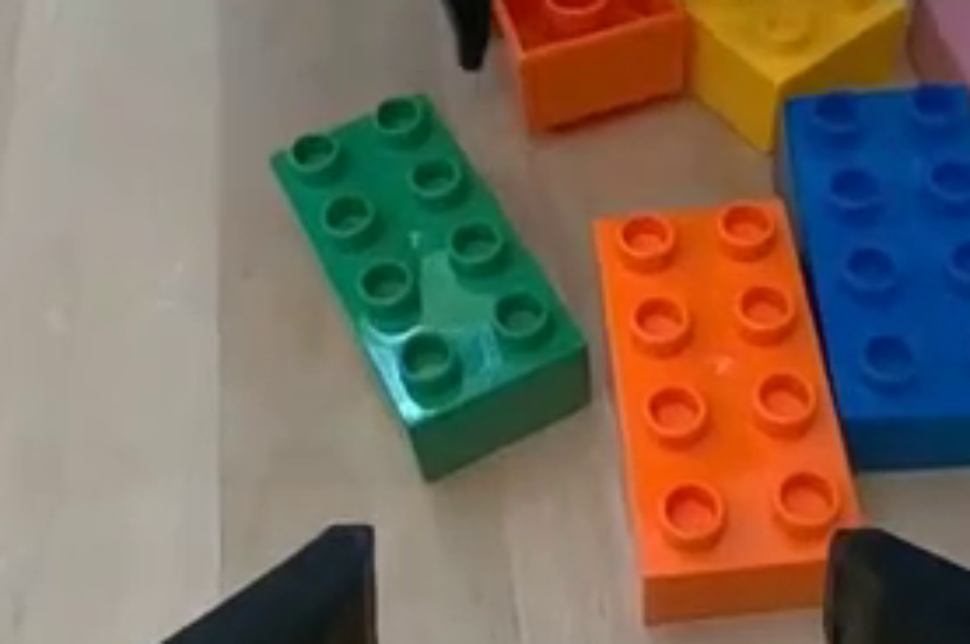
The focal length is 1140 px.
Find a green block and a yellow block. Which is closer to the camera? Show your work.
Green block: pixel (463, 323), depth: about 18.2 cm
Yellow block: pixel (796, 15), depth: about 20.4 cm
Comparison: 18.2 < 20.4
Answer: green block
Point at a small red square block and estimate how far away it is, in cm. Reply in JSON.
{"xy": [597, 26], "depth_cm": 21.1}
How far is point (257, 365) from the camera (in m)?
0.205
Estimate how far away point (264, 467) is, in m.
0.195
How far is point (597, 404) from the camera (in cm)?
19.4
